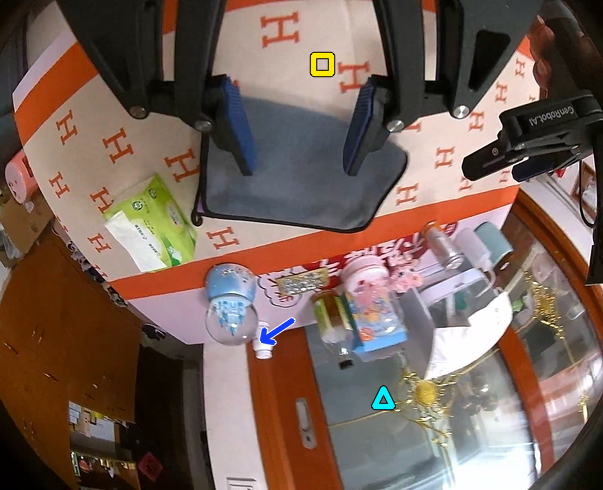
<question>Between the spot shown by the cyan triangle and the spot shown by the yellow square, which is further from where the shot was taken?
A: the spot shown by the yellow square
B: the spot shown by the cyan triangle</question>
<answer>B</answer>
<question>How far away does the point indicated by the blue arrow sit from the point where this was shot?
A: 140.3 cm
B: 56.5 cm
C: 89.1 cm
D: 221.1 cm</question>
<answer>B</answer>
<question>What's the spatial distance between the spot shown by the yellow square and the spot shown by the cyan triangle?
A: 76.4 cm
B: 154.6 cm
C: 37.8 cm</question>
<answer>A</answer>
